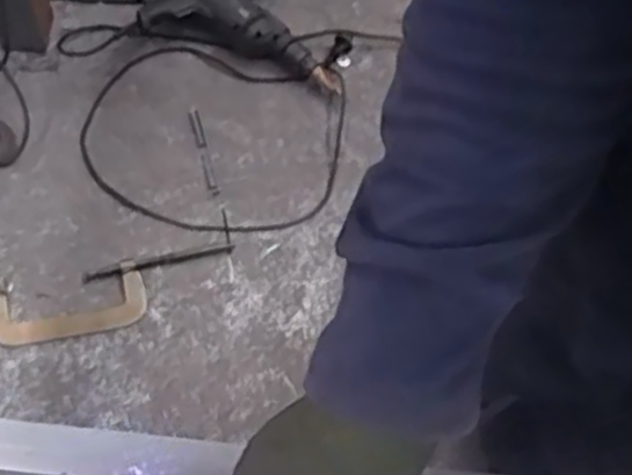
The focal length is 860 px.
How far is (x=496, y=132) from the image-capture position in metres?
0.36

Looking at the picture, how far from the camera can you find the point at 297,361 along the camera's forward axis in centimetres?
126.2

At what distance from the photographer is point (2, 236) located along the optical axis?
1300mm

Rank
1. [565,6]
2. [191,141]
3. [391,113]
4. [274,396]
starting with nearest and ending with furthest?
[565,6]
[391,113]
[274,396]
[191,141]

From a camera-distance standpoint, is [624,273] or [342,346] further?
[624,273]

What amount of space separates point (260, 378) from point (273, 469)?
862 mm

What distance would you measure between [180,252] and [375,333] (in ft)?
3.18

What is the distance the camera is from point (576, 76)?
14.04 inches

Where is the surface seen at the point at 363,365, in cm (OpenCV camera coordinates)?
(2.0, 5.6, 37.4)

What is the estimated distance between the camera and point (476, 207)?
36.6cm

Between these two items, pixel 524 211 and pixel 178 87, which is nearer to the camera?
pixel 524 211

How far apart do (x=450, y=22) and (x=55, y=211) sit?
1.07 m

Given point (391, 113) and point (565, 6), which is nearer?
point (565, 6)

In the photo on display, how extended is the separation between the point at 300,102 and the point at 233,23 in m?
0.17

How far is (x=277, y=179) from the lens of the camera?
138.8cm

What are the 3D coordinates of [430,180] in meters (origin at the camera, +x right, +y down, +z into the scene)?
(0.047, -0.023, 0.369)

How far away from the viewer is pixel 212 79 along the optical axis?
144.6 centimetres

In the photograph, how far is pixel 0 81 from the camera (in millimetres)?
1397

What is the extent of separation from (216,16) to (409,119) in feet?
3.66

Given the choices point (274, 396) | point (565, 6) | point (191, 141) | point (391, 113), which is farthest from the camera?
point (191, 141)

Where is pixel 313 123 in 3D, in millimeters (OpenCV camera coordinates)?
(-7, -184, 1430)

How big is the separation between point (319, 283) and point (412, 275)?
95.1 cm

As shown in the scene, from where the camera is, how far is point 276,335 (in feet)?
4.20
